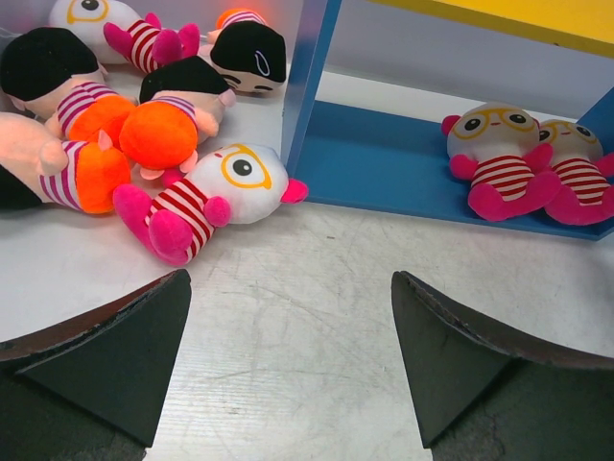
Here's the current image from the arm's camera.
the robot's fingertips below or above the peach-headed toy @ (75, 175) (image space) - Below.
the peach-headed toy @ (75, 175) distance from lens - 370 mm.
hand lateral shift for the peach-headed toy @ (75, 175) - Left by 225 mm.
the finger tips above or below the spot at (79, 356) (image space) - Above.
